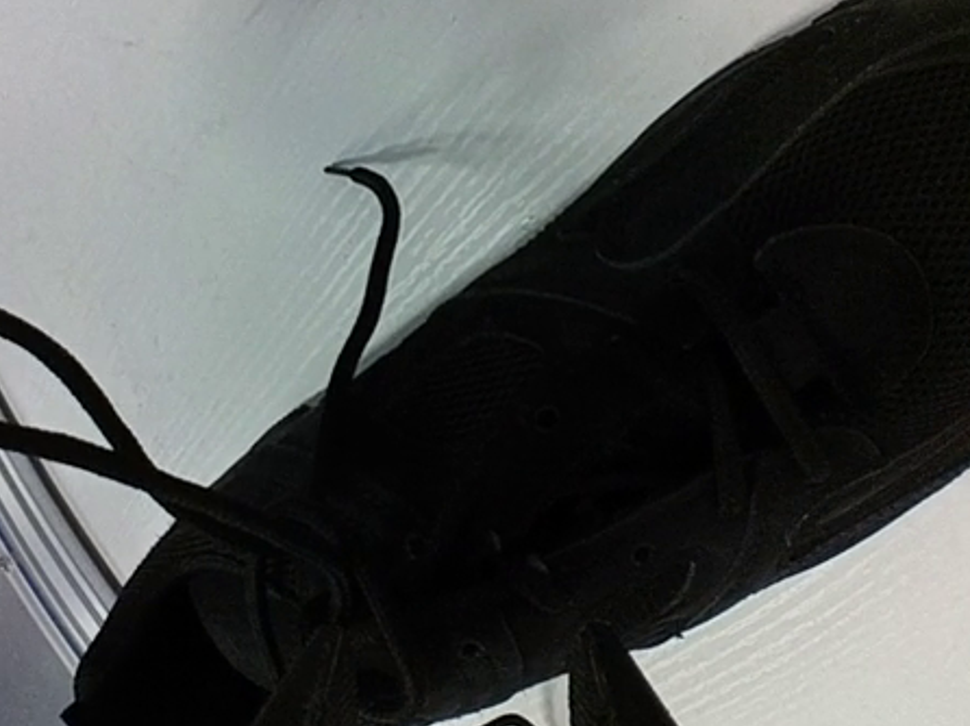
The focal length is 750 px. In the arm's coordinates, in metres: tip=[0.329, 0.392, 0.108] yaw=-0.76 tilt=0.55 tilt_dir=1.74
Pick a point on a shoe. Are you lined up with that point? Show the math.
Shoe: pixel (821, 285)
Spot straight below the gripper: (523, 595)
Gap right in the picture ≈ 0.039 m
Gap up in the picture ≈ 0.049 m
Picture right, in the arm's axes = (cos(yaw), sin(yaw)) = (cos(-0.76), sin(-0.76)) = (0.725, -0.689)
Picture up, in the arm's axes = (-sin(yaw), cos(yaw)) = (0.689, 0.725)
Move = gap right × picture right + gap up × picture up = 0.039 × (0.725, -0.689) + 0.049 × (0.689, 0.725) = (0.062, 0.009) m
Target = tip + move = (0.329, 0.392) + (0.062, 0.009) = (0.391, 0.401) m
Distance to move = √(0.062² + 0.009²) = 0.063 m
Lined up (within 0.02 m)? 0.063 ≥ 0.02, so no
